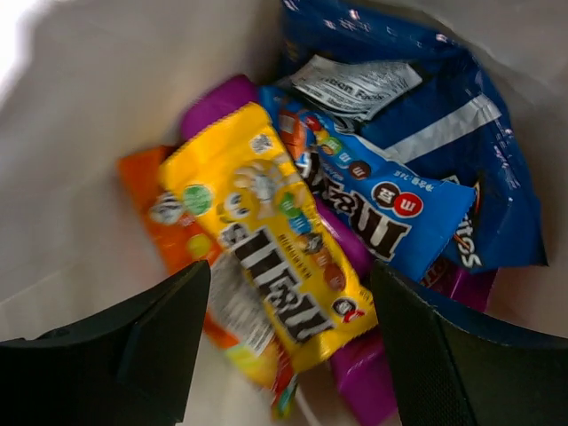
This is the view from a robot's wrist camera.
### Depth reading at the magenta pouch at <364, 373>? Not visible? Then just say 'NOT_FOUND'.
17.2 centimetres.

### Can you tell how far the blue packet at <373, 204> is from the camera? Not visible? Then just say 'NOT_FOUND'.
15.8 centimetres.

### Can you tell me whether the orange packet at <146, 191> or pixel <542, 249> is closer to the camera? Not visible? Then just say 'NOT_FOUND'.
Pixel <542, 249>.

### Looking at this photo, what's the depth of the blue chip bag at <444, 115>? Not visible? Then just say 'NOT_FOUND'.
14.0 centimetres.

